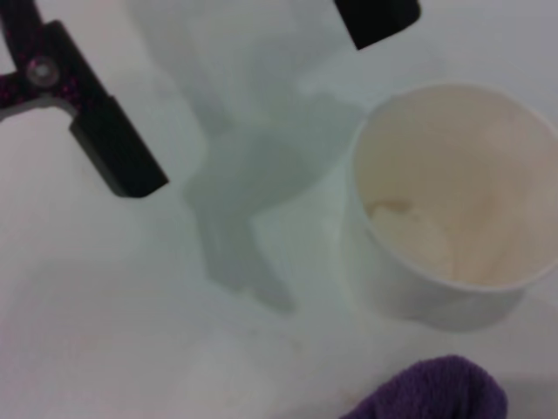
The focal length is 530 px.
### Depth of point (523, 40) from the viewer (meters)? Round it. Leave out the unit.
0.30

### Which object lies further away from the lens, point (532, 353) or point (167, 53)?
point (167, 53)

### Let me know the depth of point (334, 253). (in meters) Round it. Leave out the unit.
0.24

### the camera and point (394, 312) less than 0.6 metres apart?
yes

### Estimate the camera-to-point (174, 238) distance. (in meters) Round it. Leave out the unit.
0.24

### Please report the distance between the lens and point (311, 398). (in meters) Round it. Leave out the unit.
0.22

